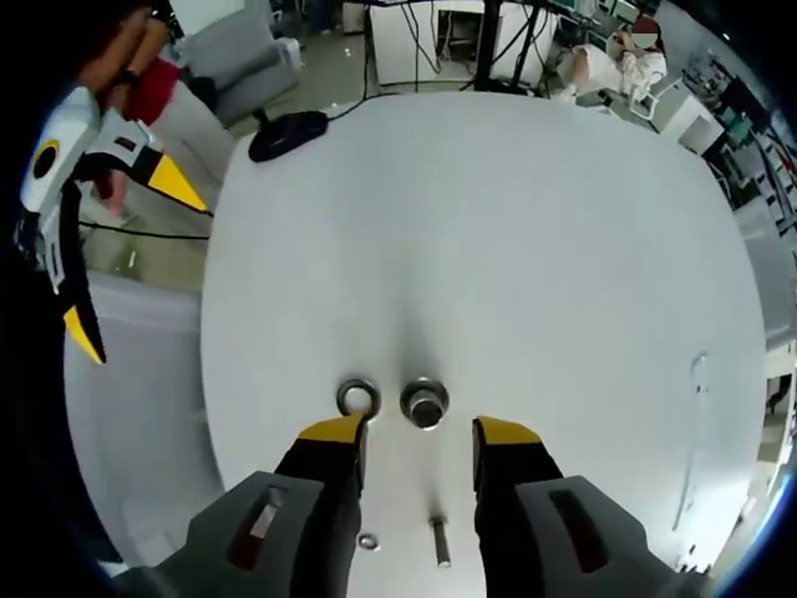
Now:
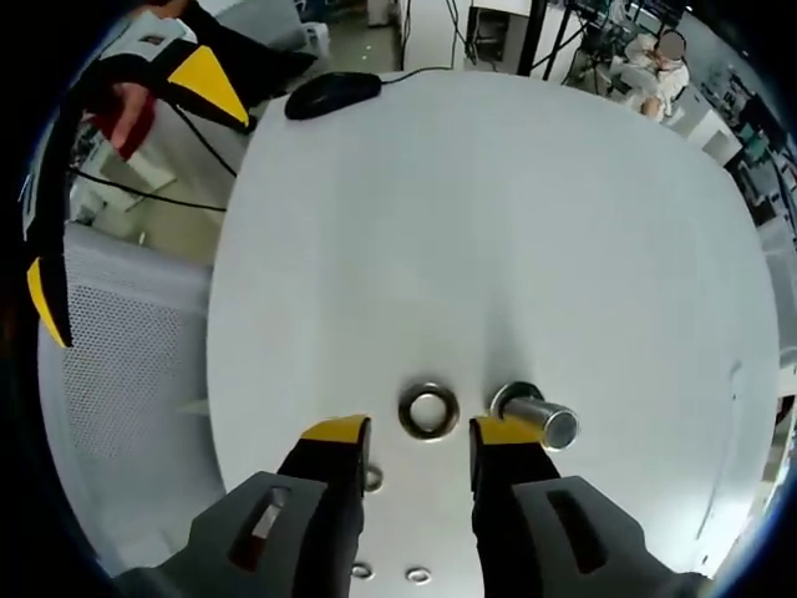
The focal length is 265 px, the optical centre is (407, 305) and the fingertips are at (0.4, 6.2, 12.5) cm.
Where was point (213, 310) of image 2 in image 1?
[204, 330]
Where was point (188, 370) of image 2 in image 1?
[186, 381]
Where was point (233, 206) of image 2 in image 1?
[212, 244]
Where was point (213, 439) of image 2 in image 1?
[211, 442]
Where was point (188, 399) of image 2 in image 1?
[188, 408]
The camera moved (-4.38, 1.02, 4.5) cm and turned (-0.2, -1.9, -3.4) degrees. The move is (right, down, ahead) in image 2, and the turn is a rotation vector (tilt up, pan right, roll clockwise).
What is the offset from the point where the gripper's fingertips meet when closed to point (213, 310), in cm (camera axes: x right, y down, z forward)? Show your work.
In image 1: (204, 330)
Lens distortion: too large to triangulate
Depth ≈ 17.2 cm
Right of the camera ≈ -15.7 cm
Down from the camera ≈ 0.5 cm
Offset = (right, down, depth) - fingertips = (-15.7, 0.5, 17.2) - (0.4, 6.2, 12.5) = (-16.1, -5.7, 4.7) cm
If I closed now, would that point be between the fingertips? no
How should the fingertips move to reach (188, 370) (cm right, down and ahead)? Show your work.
In image 1: (186, 381)
Lens distortion: too large to triangulate
Depth ≈ 16.3 cm
Right of the camera ≈ -18.7 cm
Down from the camera ≈ 5.6 cm
Offset = (right, down, depth) - fingertips = (-18.7, 5.6, 16.3) - (0.4, 6.2, 12.5) = (-19.1, -0.6, 3.8) cm
If I closed now, would that point be between the fingertips? no
